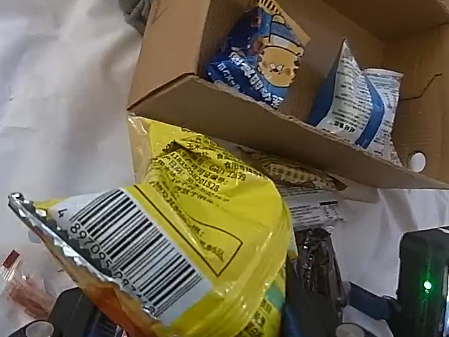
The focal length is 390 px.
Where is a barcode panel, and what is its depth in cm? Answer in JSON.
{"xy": [191, 261], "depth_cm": 8.2}
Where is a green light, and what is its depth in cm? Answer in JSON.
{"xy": [428, 285], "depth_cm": 14.8}
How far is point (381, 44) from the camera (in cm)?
39.0
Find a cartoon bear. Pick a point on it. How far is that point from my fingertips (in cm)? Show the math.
Where the fingertips would meet: pixel (192, 262), depth ~ 13.1 cm
Cartoon bear: pixel (263, 52), depth ~ 28.1 cm
Forward = object depth - fingertip depth = 28.1 - 13.1 = 15.0 cm
Right of the fingertips ~ 5.4 cm
Down from the fingertips ~ -11.7 cm
Straight-line distance = sqrt(forward**2 + right**2 + down**2) = sqrt(15.0**2 + 5.4**2 + (-11.7)**2) = 19.8 cm
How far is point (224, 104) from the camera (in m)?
0.194
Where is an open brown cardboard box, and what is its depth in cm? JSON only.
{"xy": [428, 161], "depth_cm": 31.8}
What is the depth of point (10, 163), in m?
0.206
